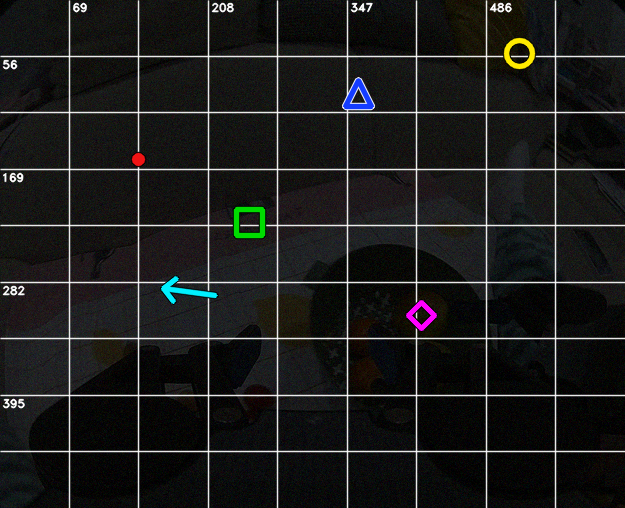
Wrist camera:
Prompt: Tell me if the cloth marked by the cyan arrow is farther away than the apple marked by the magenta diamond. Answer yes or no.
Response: Yes.

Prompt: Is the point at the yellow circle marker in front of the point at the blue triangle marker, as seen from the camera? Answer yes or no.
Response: No.

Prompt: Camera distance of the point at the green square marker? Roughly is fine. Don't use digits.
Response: Four hundred fifty-six millimetres.

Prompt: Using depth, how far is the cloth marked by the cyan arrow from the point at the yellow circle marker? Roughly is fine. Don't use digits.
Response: One thousand one hundred sixty-nine millimetres.

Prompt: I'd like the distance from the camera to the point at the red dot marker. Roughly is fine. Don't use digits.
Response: Three hundred ninety-one millimetres.

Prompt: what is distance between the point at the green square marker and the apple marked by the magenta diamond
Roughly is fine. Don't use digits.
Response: Two hundred ninety-seven millimetres.

